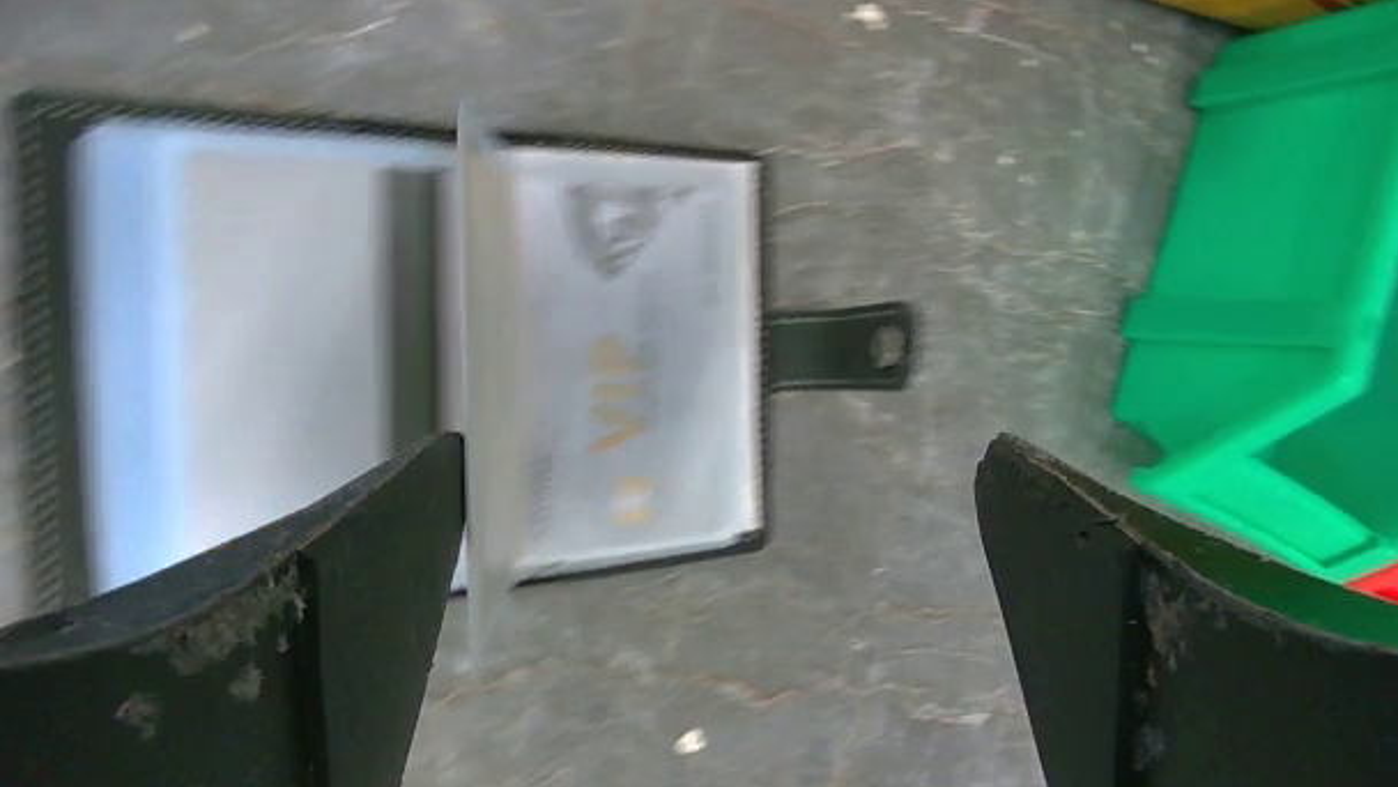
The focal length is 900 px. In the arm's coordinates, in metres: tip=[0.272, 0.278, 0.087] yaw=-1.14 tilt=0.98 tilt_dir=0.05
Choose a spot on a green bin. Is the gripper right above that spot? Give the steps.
Green bin: at (1286, 302)
Spot straight below the gripper: (571, 424)
Offset right in the image ≈ 0.200 m
Offset up in the image ≈ 0.030 m
Image right, in the arm's axes = (cos(yaw), sin(yaw)) = (cos(-1.14), sin(-1.14)) = (0.418, -0.909)
Image up, in the arm's axes = (-sin(yaw), cos(yaw)) = (0.909, 0.418)
Move = offset right · image right + offset up · image up = 0.200 · (0.418, -0.909) + 0.030 · (0.909, 0.418) = (0.111, -0.169) m
Target = tip + move = (0.272, 0.278) + (0.111, -0.169) = (0.383, 0.109) m
Length of the move = √(0.111² + (-0.169)²) = 0.202 m
Lined up (within 0.02 m)? 0.202 ≥ 0.02, so no
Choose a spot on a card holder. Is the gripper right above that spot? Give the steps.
Card holder: at (44, 231)
Spot straight below the gripper: (571, 424)
Offset right in the image ≈ -0.102 m
Offset up in the image ≈ 0.040 m
Image right, in the arm's axes = (cos(yaw), sin(yaw)) = (cos(-1.14), sin(-1.14)) = (0.418, -0.909)
Image up, in the arm's axes = (-sin(yaw), cos(yaw)) = (0.909, 0.418)
Move = offset right · image right + offset up · image up = -0.102 · (0.418, -0.909) + 0.040 · (0.909, 0.418) = (-0.006, 0.109) m
Target = tip + move = (0.272, 0.278) + (-0.006, 0.109) = (0.266, 0.387) m
Length of the move = √((-0.006)² + 0.109²) = 0.109 m
Lined up (within 0.02 m)? 0.109 ≥ 0.02, so no
